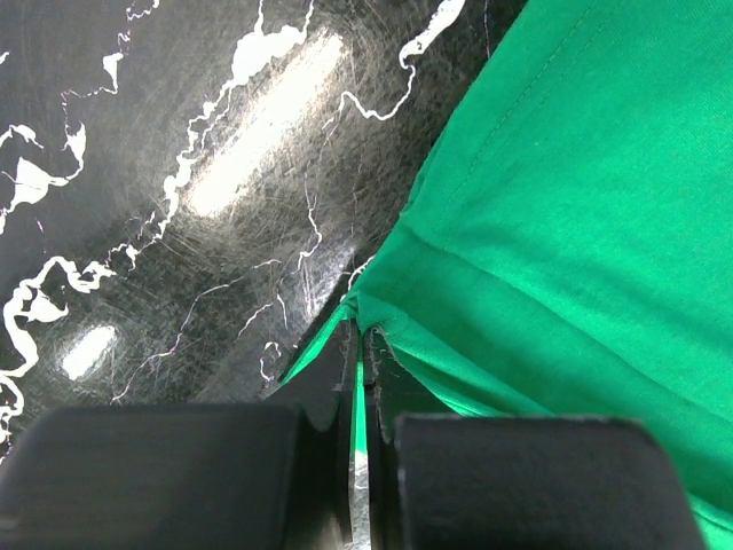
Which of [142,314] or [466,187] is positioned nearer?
[466,187]

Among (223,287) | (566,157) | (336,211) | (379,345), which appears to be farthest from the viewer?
(223,287)

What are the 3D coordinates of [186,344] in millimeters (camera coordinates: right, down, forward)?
(-84, 30, 206)

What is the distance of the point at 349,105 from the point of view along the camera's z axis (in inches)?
5.97

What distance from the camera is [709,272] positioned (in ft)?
0.522

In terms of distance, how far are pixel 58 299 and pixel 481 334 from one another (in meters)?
0.190

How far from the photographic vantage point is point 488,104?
14.4cm

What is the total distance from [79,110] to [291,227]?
88mm

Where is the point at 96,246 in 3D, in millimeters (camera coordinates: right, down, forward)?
(-115, -14, 188)

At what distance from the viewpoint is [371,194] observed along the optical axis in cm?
16.5

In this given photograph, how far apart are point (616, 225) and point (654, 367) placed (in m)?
0.064

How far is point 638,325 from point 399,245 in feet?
0.315

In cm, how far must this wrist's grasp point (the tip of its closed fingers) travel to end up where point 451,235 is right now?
4.9

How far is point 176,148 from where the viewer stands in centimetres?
16.5

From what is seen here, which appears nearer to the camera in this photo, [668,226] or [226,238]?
[668,226]

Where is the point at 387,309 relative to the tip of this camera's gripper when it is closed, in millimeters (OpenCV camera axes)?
(10, -7, 30)

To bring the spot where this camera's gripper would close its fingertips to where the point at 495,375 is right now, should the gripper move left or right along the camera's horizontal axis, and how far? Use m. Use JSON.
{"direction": "right", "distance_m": 0.057}

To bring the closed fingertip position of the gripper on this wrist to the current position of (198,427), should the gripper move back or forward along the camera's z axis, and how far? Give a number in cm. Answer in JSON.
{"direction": "back", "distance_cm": 11.5}

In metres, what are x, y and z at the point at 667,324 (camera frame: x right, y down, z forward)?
(0.113, 0.017, 0.167)

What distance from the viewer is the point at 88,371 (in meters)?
0.221

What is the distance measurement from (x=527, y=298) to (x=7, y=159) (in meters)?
0.211

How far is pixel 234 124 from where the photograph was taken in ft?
0.519

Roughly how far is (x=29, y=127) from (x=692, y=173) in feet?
0.781

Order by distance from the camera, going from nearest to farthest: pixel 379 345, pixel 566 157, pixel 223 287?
pixel 379 345 → pixel 566 157 → pixel 223 287

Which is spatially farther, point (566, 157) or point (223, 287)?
point (223, 287)

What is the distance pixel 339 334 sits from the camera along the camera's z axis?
136 millimetres

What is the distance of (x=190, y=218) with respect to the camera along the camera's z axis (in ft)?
0.581
